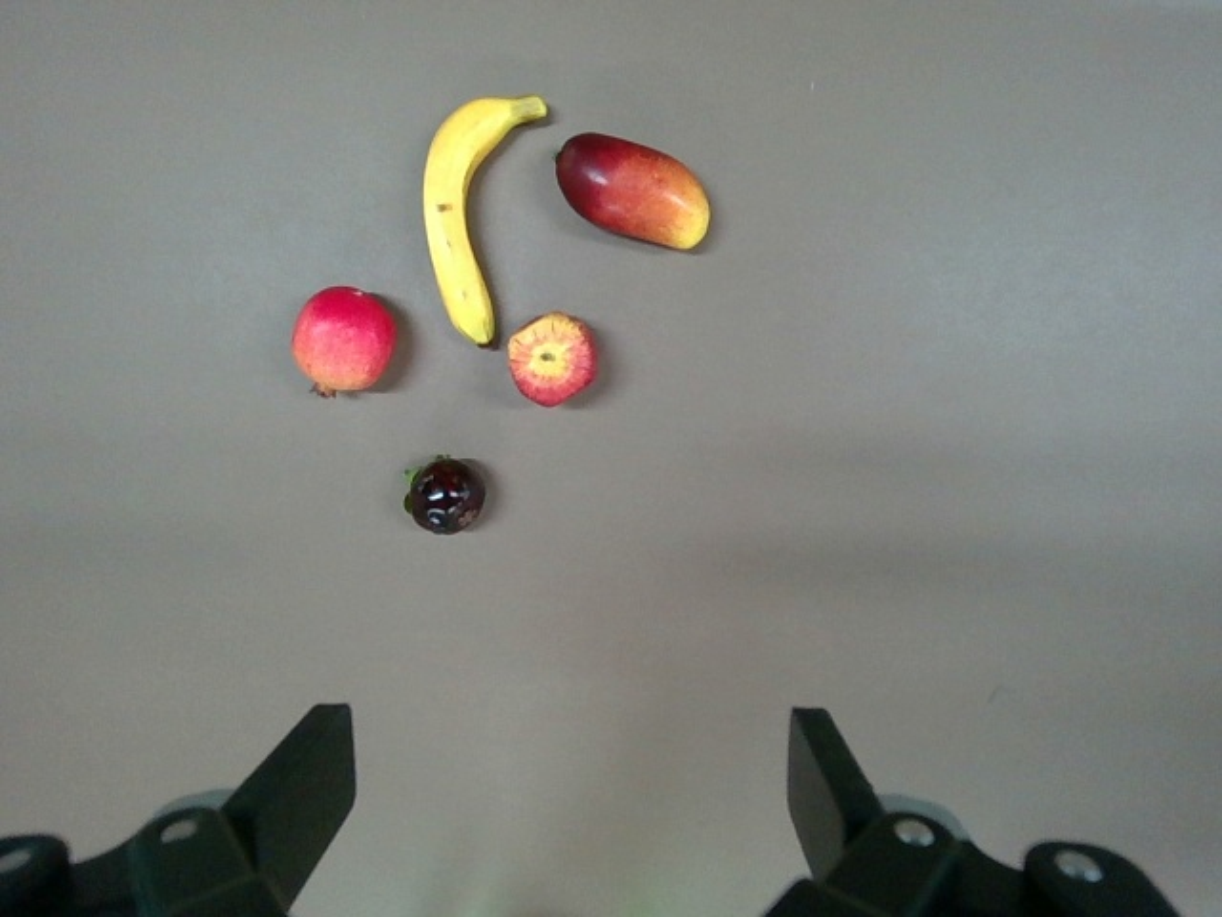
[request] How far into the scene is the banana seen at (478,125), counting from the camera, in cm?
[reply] about 55.0 cm
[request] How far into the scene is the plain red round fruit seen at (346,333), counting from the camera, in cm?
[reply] about 54.8 cm
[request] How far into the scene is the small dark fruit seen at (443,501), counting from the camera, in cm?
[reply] about 57.8 cm
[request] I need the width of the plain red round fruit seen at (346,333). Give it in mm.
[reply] about 74 mm
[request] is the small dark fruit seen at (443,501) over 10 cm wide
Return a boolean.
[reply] false
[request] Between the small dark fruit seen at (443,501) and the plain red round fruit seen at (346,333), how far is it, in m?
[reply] about 0.145 m
